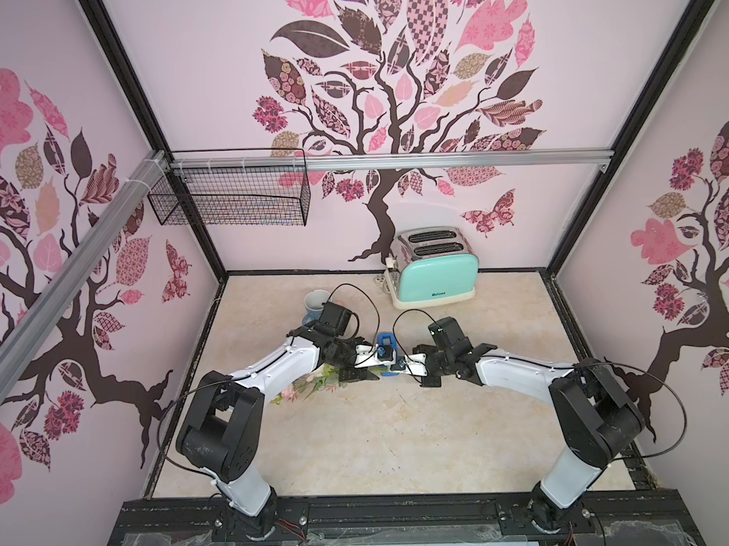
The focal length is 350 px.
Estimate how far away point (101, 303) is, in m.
0.730
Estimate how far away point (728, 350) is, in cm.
66.8
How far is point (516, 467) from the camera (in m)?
0.825
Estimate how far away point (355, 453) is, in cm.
84.4
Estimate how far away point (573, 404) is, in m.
0.478
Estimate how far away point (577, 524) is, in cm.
74.4
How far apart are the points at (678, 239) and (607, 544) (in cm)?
66.5
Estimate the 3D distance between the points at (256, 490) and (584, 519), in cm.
68.6
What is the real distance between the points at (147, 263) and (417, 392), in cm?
76.8
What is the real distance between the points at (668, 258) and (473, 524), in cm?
74.0
